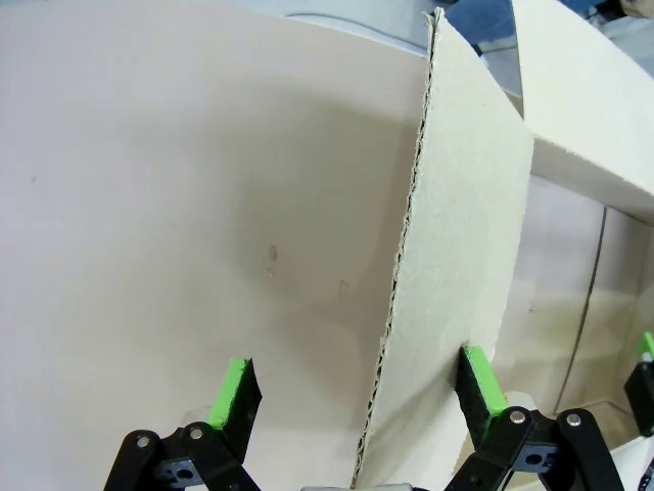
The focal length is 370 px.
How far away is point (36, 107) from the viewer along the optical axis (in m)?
0.19

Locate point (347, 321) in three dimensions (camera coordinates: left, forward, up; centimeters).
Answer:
(-1.0, 27.8, -4.4)

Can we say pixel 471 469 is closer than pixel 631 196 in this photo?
Yes

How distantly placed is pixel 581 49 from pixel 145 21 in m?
0.32

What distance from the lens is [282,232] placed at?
0.25 m

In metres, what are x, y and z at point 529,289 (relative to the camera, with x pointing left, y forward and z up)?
(-0.183, 0.313, -0.024)

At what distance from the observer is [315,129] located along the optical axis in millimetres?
247

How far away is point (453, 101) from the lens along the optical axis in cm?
10.6

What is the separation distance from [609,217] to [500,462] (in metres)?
0.38

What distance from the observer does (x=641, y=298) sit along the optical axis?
1.198ft

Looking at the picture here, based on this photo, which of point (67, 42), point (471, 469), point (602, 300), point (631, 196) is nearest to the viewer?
point (471, 469)

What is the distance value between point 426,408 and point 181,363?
19.3 centimetres

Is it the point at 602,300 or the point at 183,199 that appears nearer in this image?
the point at 183,199

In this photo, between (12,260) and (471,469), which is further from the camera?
(12,260)

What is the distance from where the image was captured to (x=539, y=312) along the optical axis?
322 millimetres

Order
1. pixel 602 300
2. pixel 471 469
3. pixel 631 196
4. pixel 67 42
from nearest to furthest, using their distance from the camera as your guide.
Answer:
pixel 471 469, pixel 67 42, pixel 631 196, pixel 602 300

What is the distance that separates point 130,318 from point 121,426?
9.6 cm

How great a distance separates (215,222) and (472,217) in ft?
0.57

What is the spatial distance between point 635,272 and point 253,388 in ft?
1.56

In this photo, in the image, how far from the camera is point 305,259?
0.857ft

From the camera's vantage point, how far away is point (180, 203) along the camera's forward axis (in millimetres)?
233

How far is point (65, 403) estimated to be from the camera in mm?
231

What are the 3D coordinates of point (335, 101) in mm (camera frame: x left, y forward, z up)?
(-1, 246, 115)
